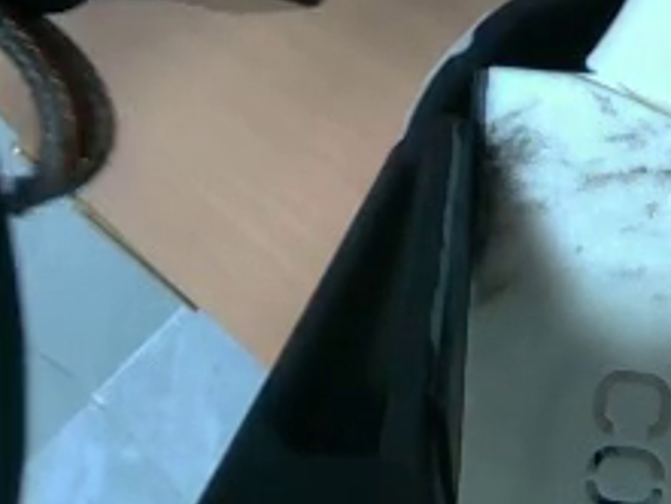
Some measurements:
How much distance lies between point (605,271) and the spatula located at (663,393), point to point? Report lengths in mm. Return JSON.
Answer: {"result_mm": 16}
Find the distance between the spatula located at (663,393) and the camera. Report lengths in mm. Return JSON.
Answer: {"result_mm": 111}
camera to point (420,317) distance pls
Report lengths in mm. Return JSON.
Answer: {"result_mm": 93}
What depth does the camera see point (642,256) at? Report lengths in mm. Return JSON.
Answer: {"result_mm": 111}
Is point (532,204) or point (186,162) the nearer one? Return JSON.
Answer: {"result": "point (532,204)"}
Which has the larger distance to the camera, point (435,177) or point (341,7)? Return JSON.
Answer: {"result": "point (341,7)"}
